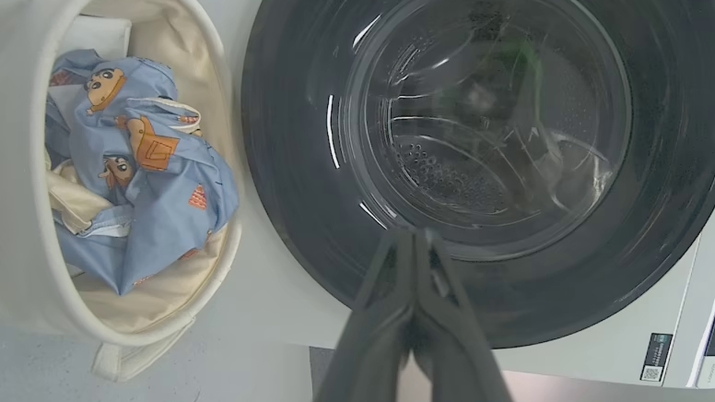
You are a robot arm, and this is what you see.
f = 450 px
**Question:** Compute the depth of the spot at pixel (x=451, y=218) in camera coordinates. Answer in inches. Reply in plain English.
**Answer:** Along the camera's viewing axis, the spot at pixel (x=451, y=218) is 20.4 in out.

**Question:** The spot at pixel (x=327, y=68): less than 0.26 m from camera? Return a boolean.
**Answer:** false

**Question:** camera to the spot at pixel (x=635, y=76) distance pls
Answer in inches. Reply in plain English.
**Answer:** The z-distance from the camera to the spot at pixel (x=635, y=76) is 16.1 in.

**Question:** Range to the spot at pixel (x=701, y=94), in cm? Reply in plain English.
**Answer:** The spot at pixel (x=701, y=94) is at a depth of 38.1 cm.

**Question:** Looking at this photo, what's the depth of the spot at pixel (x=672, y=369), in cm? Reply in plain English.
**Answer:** In this image, the depth of the spot at pixel (x=672, y=369) is roughly 50.6 cm.

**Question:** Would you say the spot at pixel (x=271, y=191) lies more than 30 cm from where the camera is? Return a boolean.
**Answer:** true

